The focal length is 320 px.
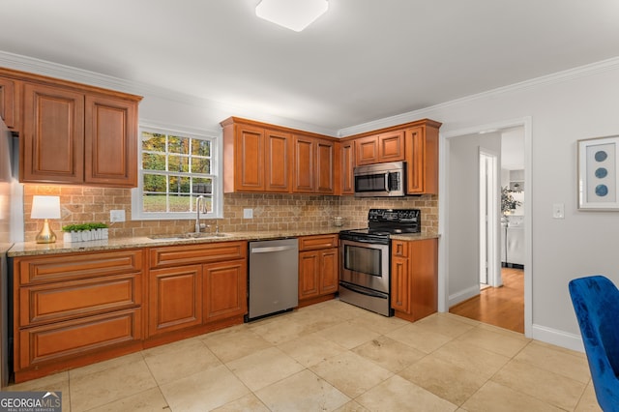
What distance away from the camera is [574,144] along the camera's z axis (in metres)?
2.81

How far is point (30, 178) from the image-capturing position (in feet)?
8.19

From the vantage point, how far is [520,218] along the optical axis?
6555mm

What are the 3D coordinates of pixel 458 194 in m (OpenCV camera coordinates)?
(1.92, -0.14, 4.08)

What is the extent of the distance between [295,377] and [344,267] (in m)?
1.98

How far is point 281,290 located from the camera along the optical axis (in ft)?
11.9

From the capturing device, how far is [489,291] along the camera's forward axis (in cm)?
470

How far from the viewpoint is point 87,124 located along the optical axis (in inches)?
108

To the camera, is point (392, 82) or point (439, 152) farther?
point (439, 152)

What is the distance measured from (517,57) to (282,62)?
1953 millimetres

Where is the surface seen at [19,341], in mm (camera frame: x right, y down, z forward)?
(-2034, 954, 2225)

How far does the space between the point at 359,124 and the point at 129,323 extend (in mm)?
3863

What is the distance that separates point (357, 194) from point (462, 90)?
1818mm

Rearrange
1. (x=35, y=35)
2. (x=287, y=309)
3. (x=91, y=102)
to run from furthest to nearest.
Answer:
(x=287, y=309)
(x=91, y=102)
(x=35, y=35)

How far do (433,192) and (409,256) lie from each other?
89 cm

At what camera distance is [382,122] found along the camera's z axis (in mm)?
4539

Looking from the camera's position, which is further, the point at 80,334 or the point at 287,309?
the point at 287,309

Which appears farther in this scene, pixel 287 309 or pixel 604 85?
pixel 287 309

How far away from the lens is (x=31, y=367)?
2.28m

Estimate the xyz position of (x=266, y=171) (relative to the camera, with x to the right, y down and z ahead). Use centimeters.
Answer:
(-54, -43, 396)

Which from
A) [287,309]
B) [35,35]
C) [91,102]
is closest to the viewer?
[35,35]

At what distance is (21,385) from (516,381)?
3.54 metres

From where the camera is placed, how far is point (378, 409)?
6.50 feet
